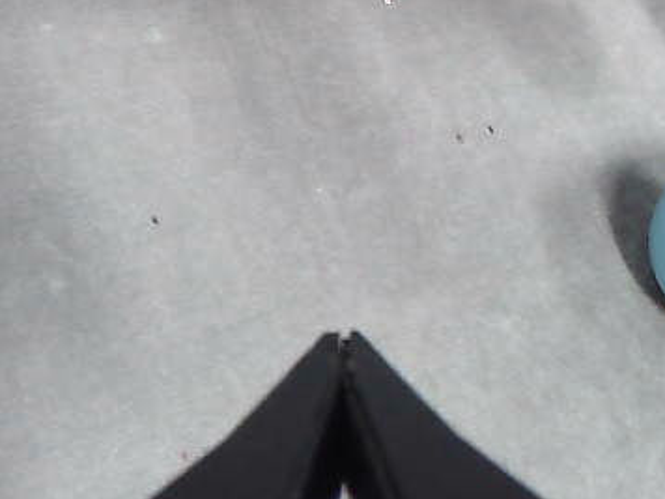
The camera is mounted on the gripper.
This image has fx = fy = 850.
Who's closer to the camera, the point at 417,335 or the point at 643,191?
Answer: the point at 417,335
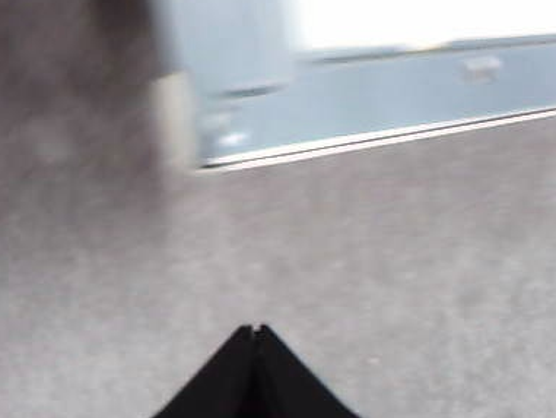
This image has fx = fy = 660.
Who's closer to the camera, the point at 359,233 or the point at 149,224?
Answer: the point at 149,224
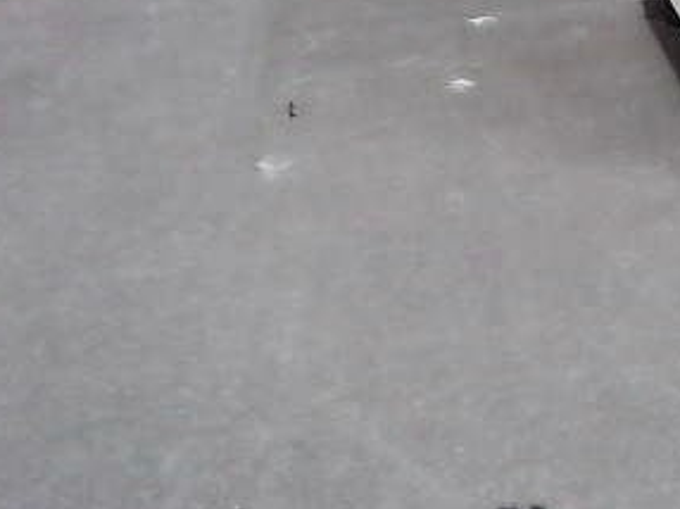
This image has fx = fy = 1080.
Who's closer to the camera, the point at 495,436 or the point at 400,20?
Answer: the point at 495,436
